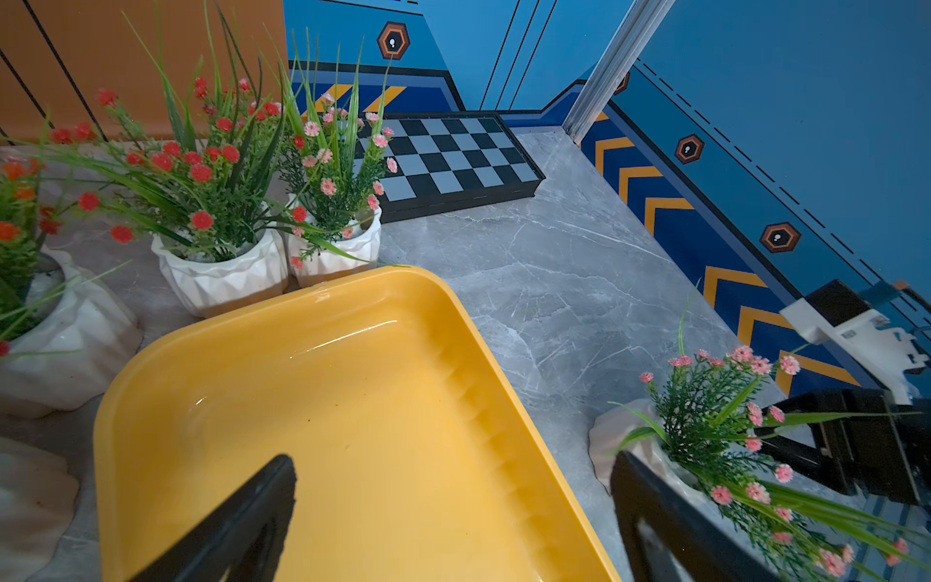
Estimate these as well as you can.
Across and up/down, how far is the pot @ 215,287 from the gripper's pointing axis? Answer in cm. Left: 18.6 centimeters, then down: 2.7 centimeters
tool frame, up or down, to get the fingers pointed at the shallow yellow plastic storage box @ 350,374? Down
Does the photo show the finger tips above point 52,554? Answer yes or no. Yes
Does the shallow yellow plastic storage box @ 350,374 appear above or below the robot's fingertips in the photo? Above
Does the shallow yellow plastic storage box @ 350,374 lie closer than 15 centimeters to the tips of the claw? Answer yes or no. No
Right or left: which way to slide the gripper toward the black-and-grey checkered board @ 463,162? Right
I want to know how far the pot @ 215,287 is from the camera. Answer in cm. 25.3 centimeters
